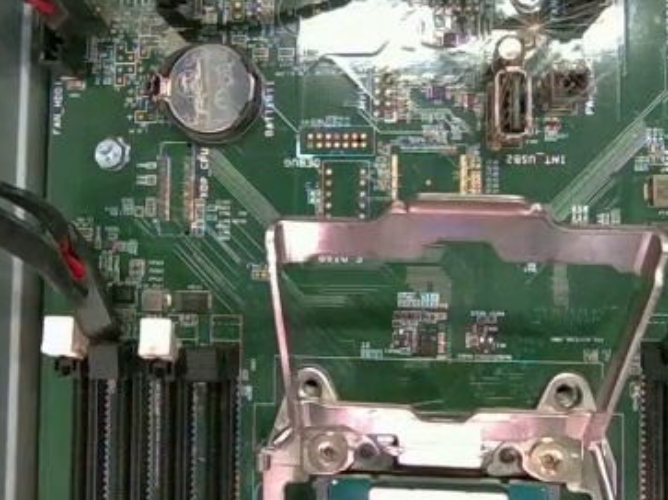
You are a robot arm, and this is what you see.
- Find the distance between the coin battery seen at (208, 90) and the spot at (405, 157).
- 1.8 inches
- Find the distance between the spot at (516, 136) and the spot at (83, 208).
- 3.9 inches
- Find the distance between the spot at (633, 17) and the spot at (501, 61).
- 1.3 inches
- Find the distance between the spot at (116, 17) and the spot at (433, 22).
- 2.9 inches
